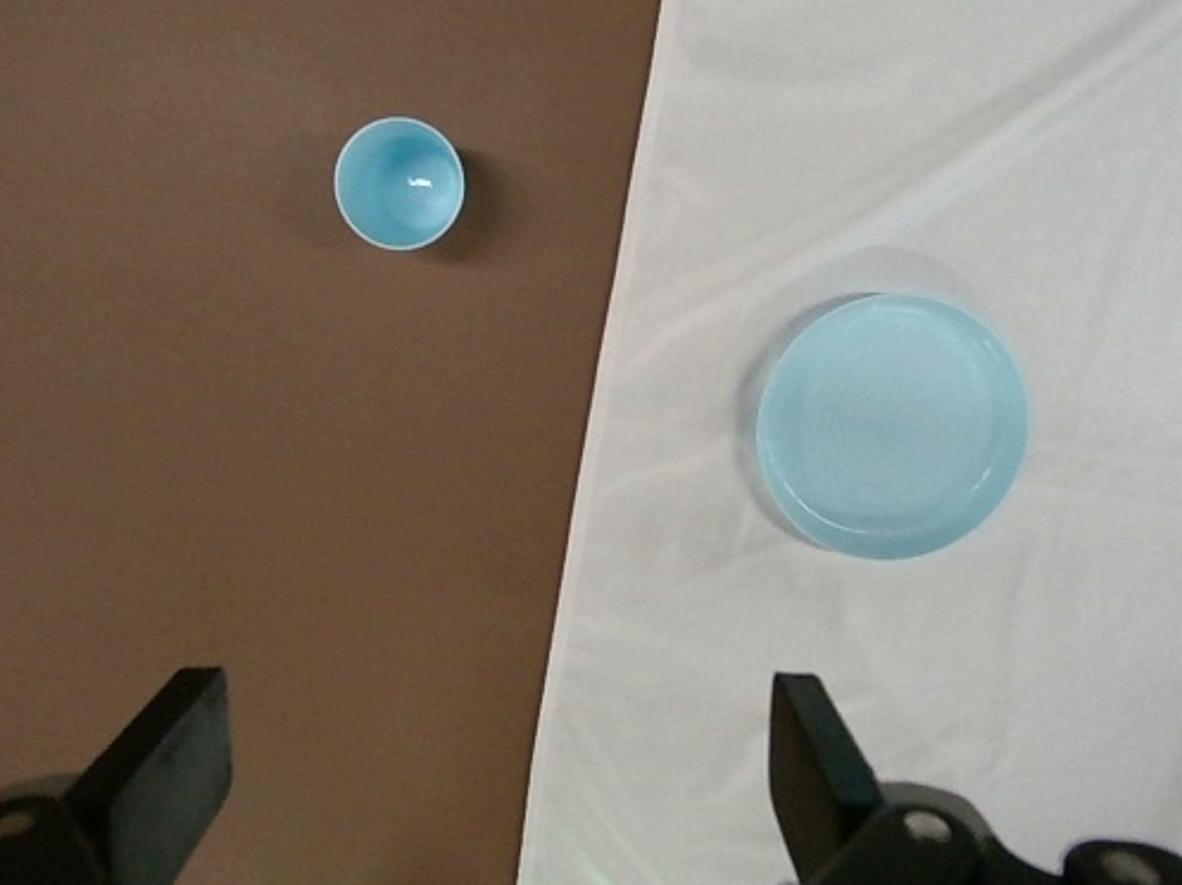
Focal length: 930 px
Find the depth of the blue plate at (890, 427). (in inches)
25 inches
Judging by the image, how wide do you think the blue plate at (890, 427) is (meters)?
0.19 meters
